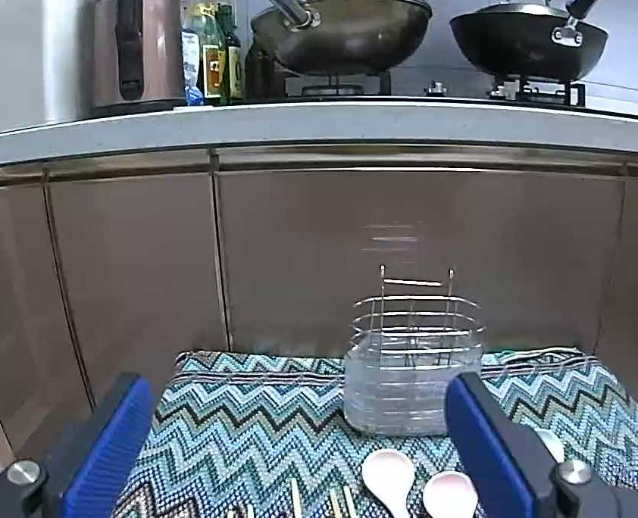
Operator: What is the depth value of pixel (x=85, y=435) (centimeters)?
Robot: Approximately 8.5 centimeters
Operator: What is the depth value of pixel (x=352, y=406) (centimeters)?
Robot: Approximately 47.8 centimeters
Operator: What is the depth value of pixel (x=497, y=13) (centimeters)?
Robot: Approximately 66.2 centimeters
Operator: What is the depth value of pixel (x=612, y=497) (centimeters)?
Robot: Approximately 6.4 centimeters
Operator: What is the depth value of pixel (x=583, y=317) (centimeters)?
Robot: Approximately 61.9 centimeters
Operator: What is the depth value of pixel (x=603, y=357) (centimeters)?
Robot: Approximately 64.2 centimeters
